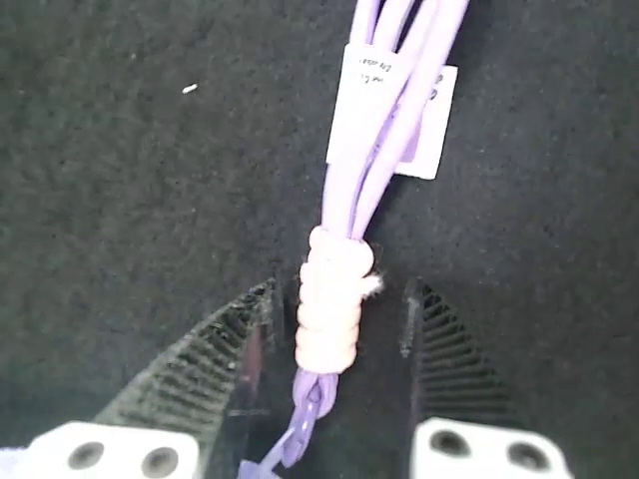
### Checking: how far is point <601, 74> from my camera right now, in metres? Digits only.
0.115

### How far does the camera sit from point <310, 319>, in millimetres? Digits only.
120

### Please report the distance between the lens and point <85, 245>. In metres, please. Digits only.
0.129

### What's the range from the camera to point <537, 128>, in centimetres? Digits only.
11.8

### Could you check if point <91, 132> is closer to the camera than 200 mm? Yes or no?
yes

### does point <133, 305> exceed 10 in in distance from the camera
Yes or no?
no

